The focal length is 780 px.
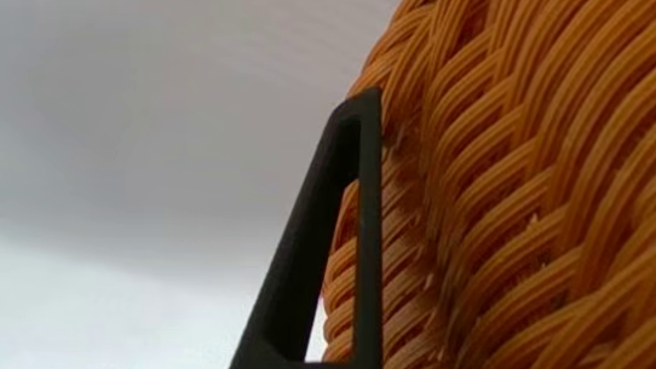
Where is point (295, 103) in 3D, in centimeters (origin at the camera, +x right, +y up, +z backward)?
(-0.9, 2.4, -23.0)

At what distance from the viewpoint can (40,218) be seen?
233 millimetres

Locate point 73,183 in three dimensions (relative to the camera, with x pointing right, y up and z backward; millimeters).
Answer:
(-71, 1, -229)

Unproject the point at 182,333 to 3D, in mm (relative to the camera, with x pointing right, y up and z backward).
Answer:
(-50, -51, -280)

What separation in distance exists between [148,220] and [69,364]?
0.066m

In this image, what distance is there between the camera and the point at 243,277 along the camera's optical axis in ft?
0.886

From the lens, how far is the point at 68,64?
0.674 ft

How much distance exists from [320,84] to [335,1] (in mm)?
26

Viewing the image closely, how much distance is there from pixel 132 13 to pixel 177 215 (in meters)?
0.069

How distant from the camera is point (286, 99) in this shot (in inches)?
9.00

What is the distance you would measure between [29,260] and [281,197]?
0.076 m

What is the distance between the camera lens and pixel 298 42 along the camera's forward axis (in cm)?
21.7

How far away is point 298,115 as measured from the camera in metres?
0.233

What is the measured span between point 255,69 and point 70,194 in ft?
0.211

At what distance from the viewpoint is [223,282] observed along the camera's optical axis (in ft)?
0.882

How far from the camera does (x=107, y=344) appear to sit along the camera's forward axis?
0.273 m

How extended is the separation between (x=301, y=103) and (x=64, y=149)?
0.218 ft

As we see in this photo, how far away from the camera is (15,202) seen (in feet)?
0.749
